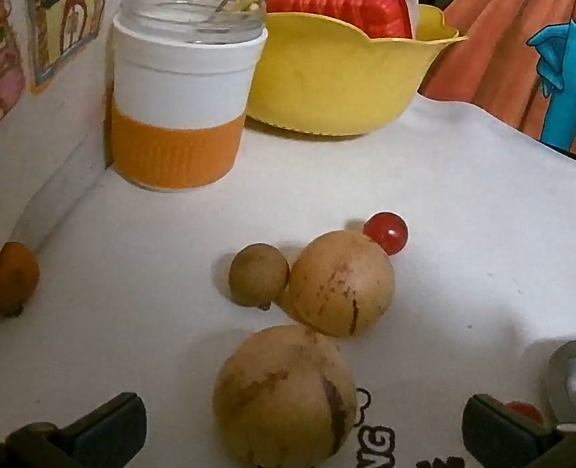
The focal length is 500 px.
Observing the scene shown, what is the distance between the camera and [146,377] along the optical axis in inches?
6.99

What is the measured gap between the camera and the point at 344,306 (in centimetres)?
19.7

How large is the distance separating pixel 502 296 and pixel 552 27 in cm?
58.2

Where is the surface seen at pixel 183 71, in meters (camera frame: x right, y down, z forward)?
(-0.051, -0.079, 0.229)

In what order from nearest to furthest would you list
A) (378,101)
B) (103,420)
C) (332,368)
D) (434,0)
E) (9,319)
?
1. (103,420)
2. (332,368)
3. (9,319)
4. (378,101)
5. (434,0)

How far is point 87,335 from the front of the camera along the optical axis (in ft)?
0.612

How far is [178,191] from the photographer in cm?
27.7

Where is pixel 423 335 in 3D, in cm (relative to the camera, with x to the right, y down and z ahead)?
(6.4, 4.7, 22.4)

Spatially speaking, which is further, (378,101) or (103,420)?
(378,101)

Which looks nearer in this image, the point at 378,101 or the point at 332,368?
the point at 332,368

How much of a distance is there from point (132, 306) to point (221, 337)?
0.041 meters

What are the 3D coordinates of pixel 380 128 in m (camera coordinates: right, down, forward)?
(0.070, -0.082, 0.372)

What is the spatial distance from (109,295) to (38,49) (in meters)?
0.109

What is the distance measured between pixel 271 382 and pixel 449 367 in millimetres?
105

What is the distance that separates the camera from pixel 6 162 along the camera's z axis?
164 millimetres

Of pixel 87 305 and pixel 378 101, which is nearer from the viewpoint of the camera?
pixel 87 305

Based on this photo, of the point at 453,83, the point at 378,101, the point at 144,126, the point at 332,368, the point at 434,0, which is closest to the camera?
the point at 332,368

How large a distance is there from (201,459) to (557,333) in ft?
0.656

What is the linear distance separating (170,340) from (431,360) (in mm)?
115

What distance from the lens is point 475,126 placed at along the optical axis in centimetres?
46.0

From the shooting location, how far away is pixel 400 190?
0.330 m

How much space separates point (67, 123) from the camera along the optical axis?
8.57 inches

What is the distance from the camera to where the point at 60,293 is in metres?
0.200
